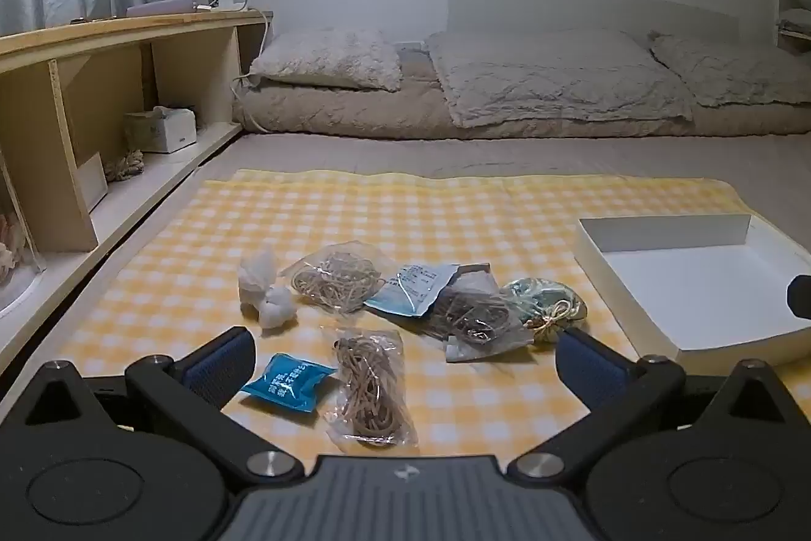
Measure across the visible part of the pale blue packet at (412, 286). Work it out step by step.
Actual size ≈ 5.0 cm
Edges: (398, 271), (431, 305)
Size in pixels = √((431 − 398)² + (305 − 271)²) = 47 px
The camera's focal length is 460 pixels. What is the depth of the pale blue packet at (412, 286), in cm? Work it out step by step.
Distance from the camera = focal length × actual size / size in pixels = 460 × 5.0 / 47 = 48.9 cm
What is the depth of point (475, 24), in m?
1.341
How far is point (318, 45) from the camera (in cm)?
107.4
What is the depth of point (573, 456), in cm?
6.3
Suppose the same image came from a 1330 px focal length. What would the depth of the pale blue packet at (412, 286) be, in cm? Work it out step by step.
Distance from the camera = focal length × actual size / size in pixels = 1330 × 5.0 / 47 = 141.5 cm
